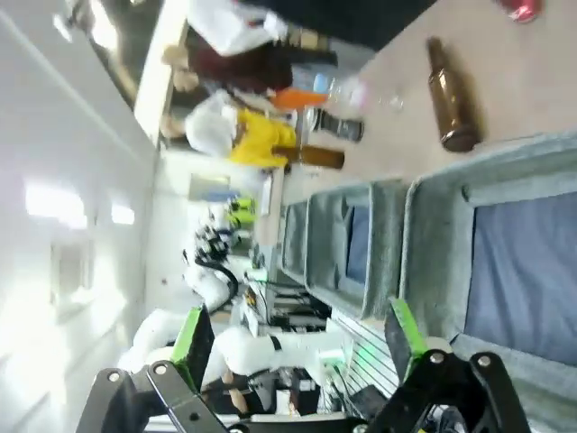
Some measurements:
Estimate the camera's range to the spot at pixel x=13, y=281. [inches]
It's 63.6 in away.
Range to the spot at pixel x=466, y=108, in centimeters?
Roughly 37.4 cm.
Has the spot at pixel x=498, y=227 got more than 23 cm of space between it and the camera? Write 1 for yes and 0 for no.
1
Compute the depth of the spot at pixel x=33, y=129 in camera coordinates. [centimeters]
Looks like 176.7 cm.
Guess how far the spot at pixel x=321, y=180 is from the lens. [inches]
Around 40.2 in.
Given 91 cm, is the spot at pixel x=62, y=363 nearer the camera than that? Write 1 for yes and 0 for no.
0
